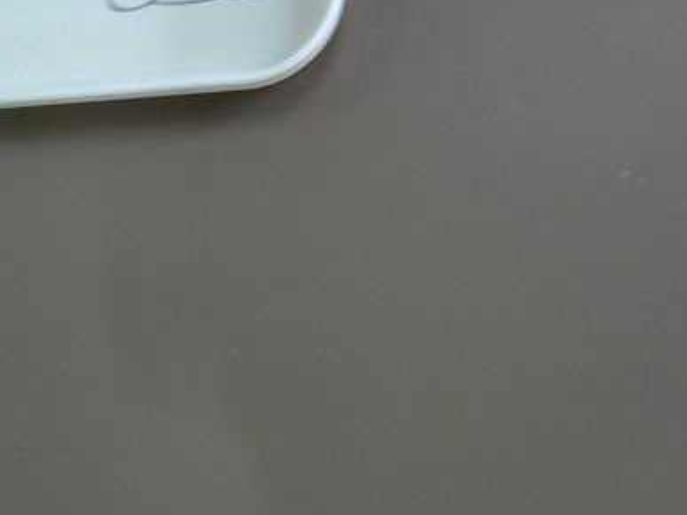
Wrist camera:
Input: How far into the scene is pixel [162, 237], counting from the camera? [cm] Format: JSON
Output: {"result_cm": 27.9}
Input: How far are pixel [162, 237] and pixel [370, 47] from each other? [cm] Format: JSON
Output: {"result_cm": 9.5}
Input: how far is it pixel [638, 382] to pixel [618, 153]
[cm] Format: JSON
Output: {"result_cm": 6.9}
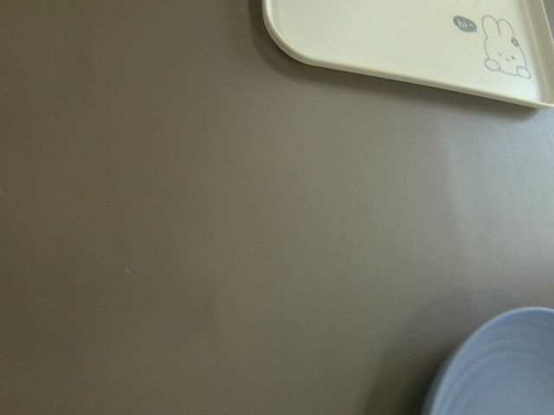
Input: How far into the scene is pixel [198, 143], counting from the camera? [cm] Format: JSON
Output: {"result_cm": 25.0}
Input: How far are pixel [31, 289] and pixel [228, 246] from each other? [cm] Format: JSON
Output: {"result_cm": 10.3}
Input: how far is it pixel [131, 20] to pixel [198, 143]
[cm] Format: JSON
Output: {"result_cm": 9.0}
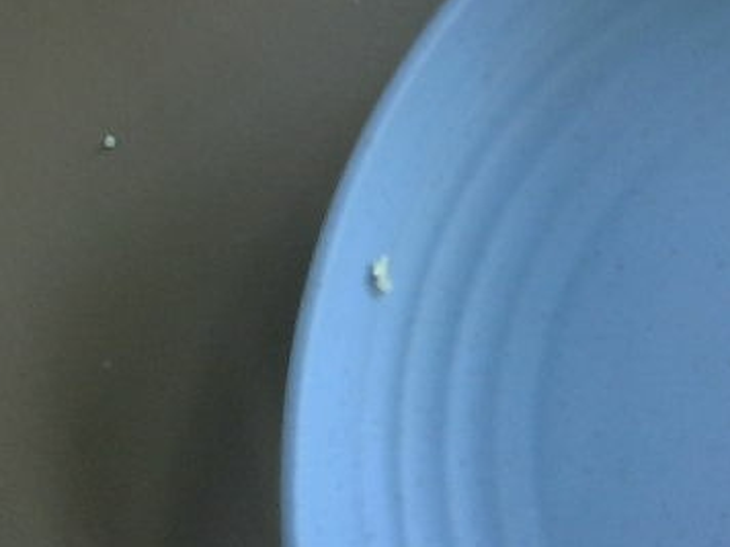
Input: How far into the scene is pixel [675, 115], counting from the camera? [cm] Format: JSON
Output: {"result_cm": 17.0}
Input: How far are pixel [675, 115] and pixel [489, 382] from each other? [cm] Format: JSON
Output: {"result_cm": 5.7}
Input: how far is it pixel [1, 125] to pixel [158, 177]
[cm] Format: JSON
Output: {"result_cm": 2.8}
